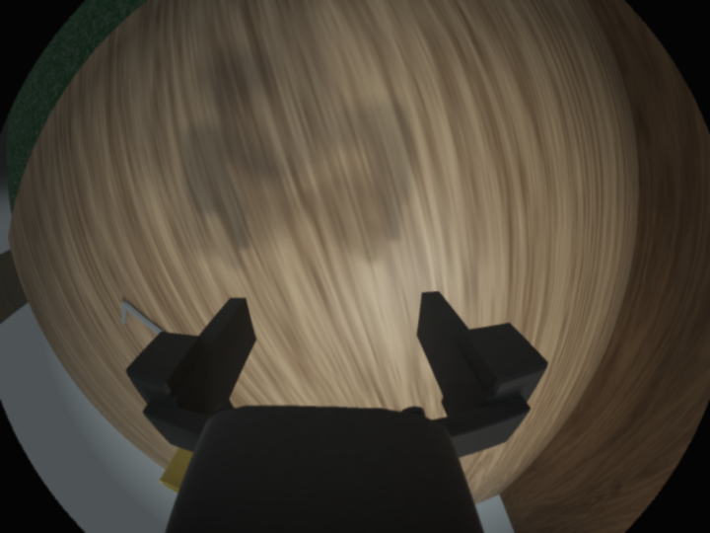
what's the real distance point <477, 463> to point <113, 309>
a: 63.7 cm
b: 102.2 cm

a

Tell me the distance from the viewpoint to the hex key at <138, 315>.
a: 26.6 cm
b: 14.4 cm

b

What depth does the camera see point <477, 463> at?
a: 31.6 cm
b: 48.5 cm

a

Depth order question: does point <446, 152> come after point <544, 399> going away from the camera?
a: No
b: Yes

a

Tell me if point <113, 309> is nearer to the camera than 30 cm.
a: No
b: Yes

b

What's the distance to point <203, 124> from the camera position?
a: 10.5 cm
b: 15.8 cm

a

